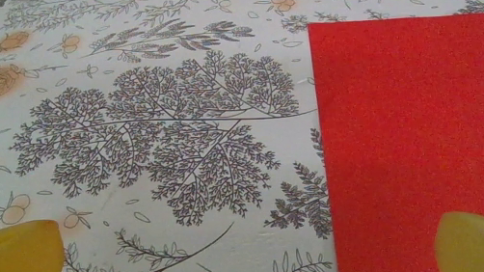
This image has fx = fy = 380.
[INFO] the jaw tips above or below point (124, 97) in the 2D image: below
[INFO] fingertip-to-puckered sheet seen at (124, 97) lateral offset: left 69 mm
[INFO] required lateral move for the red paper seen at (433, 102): right
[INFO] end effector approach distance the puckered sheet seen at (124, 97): 126 mm
